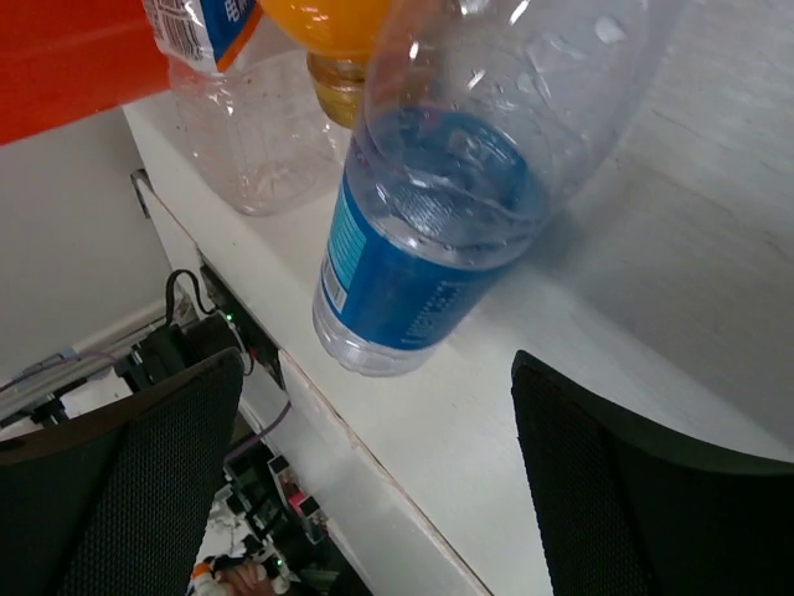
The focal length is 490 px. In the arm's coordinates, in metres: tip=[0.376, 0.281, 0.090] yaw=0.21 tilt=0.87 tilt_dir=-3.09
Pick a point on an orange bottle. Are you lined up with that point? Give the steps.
Orange bottle: at (338, 30)
Spot straight below the gripper: (444, 317)
Error right in the picture: about -0.047 m
Error up in the picture: about 0.077 m
Picture right, in the arm's axes = (cos(yaw), sin(yaw)) = (cos(0.21), sin(0.21)) = (0.978, 0.208)
Picture up, in the arm's axes = (-sin(yaw), cos(yaw)) = (-0.208, 0.978)
Move = error right * picture right + error up * picture up = -0.047 * (0.978, 0.208) + 0.077 * (-0.208, 0.978) = (-0.062, 0.066) m
New position = tip + move = (0.376, 0.281) + (-0.062, 0.066) = (0.314, 0.347) m
Length of the move = sqrt((-0.062)^2 + 0.066^2) = 0.091 m
Lined up (within 0.02 m)? 0.091 >= 0.02, so no
